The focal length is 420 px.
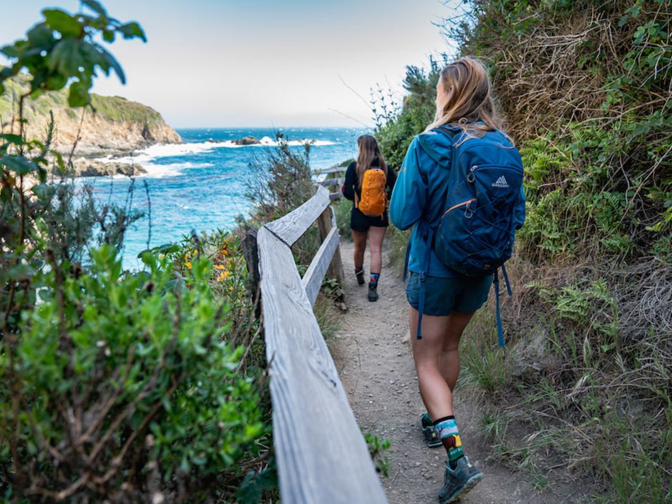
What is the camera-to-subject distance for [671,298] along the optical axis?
102 inches

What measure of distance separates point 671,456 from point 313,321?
1.91m

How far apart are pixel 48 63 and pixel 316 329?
3.67ft

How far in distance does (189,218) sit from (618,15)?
54.2 feet

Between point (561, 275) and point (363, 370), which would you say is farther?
point (363, 370)

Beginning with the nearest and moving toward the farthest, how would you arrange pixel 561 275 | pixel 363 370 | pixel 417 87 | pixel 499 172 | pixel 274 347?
1. pixel 274 347
2. pixel 499 172
3. pixel 561 275
4. pixel 363 370
5. pixel 417 87

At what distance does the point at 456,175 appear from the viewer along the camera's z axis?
217 cm

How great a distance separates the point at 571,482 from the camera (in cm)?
231

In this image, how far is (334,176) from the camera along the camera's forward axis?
10230 mm

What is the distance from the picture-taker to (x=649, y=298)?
266cm

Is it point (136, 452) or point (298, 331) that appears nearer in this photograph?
point (136, 452)

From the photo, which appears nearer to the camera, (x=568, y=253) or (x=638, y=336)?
(x=638, y=336)

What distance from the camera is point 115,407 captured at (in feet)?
2.90

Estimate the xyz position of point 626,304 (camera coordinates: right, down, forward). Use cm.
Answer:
(184, 33, 272)

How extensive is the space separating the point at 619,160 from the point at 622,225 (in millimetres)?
477

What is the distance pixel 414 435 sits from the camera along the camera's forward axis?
10.0 ft

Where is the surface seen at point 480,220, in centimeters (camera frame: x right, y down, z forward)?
(72, -15, 212)

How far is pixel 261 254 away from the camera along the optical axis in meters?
2.05

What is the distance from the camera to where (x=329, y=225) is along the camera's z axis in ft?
16.7

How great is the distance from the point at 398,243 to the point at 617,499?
478cm

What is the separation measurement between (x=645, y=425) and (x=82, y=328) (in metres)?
2.73

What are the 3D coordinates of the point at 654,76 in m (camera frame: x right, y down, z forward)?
(2.22, -1.22, 3.00)

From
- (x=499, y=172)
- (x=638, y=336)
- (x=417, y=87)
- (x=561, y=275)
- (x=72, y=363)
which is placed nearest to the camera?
(x=72, y=363)
